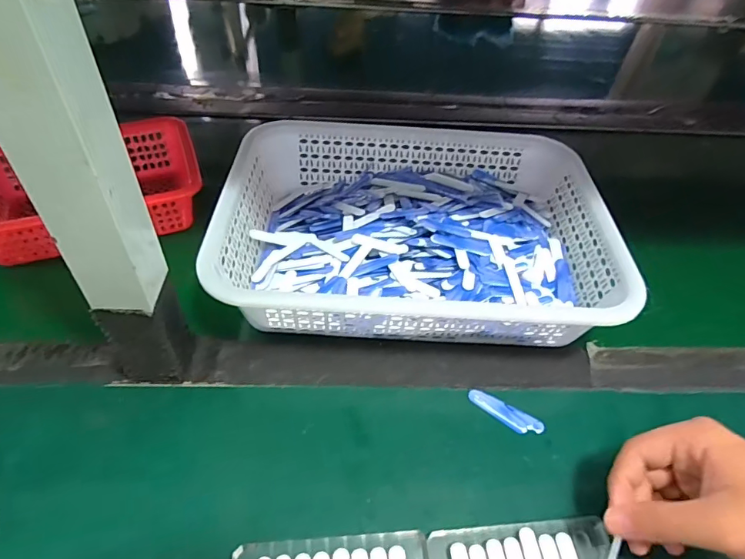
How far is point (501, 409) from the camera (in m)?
0.384
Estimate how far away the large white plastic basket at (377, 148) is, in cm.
47.2
